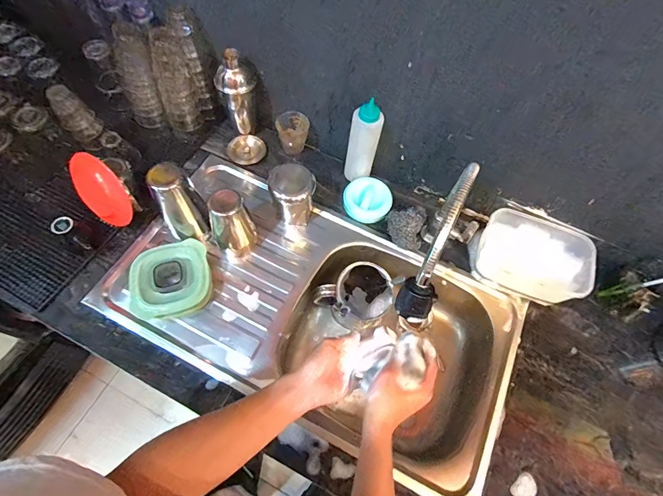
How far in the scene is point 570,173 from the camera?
62.7cm

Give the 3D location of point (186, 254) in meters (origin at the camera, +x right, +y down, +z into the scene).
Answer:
(-0.268, 0.012, 0.663)

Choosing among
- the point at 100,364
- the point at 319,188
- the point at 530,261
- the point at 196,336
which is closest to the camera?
the point at 196,336

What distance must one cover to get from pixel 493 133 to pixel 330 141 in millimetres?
345

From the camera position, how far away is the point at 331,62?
688mm

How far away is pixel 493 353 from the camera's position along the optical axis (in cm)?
66.5

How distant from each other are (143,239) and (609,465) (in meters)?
0.924

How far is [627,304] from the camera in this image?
693mm

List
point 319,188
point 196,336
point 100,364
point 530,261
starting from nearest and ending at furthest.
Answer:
point 196,336
point 530,261
point 319,188
point 100,364

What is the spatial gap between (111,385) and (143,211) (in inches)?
39.55

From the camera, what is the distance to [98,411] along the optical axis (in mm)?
1354

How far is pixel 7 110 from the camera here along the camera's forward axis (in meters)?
0.708

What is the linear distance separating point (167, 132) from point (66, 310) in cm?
43.9

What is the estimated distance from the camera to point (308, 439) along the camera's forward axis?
576mm

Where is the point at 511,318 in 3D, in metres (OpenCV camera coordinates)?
(0.347, 0.137, 0.692)

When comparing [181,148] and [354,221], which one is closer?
[354,221]

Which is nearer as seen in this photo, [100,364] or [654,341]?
[654,341]

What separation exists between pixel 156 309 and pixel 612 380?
32.99 inches

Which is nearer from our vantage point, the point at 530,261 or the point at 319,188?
the point at 530,261

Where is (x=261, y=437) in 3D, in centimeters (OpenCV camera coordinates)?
(-8.7, 23.3, 44.2)

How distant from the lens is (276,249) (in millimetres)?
807

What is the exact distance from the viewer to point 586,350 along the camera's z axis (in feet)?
2.240

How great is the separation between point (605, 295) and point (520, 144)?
1.201 ft
